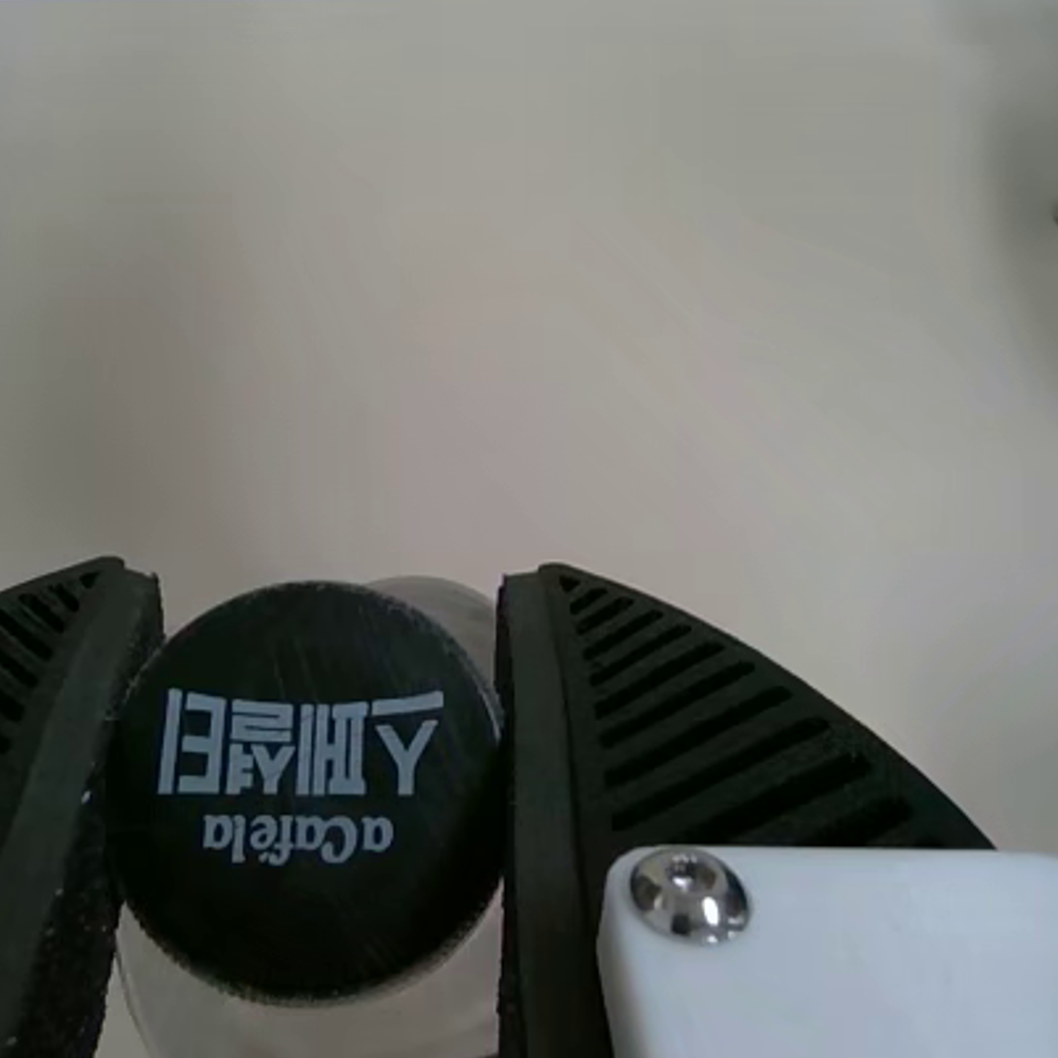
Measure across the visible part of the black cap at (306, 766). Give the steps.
Physical span ~ 3.8 cm
Edges: (306, 584), (306, 998)
Span in the image = 998 - 584 = 414 px
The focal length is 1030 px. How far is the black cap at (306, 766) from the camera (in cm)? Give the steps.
Depth = focal length * physical span / span in the image = 1030 * 3.8 / 414 = 9.5 cm
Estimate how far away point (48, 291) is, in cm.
36.1
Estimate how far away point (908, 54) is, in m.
0.369
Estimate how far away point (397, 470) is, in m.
0.322
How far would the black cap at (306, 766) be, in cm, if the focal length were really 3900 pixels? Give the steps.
Depth = focal length * physical span / span in the image = 3900 * 3.8 / 414 = 35.8 cm
